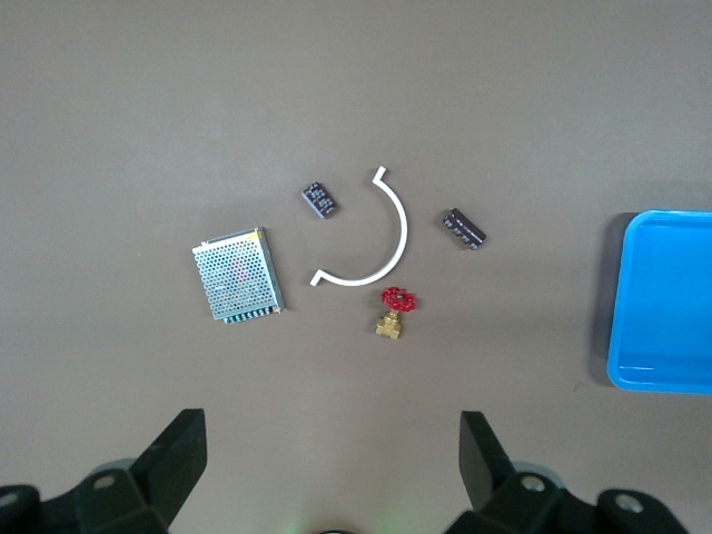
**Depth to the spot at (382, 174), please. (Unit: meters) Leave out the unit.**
0.614

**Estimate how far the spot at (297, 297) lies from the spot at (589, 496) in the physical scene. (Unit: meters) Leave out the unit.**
0.572

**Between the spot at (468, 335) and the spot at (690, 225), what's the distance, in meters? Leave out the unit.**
0.354

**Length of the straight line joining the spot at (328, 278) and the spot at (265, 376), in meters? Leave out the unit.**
0.197

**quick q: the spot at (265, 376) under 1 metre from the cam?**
yep

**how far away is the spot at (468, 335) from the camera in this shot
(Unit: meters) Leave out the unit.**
0.662

